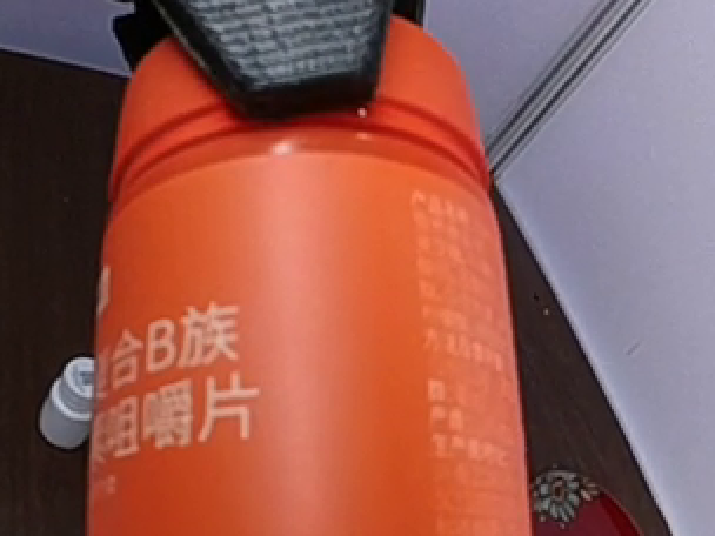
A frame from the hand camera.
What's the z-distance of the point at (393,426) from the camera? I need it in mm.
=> about 73 millimeters
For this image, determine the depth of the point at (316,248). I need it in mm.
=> about 79 millimeters
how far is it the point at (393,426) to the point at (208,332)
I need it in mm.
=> about 20 millimeters
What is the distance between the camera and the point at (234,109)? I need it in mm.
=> about 87 millimeters
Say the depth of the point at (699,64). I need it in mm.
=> about 770 millimeters
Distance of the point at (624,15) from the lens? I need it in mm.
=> about 849 millimeters
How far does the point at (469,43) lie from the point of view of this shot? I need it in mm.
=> about 858 millimeters
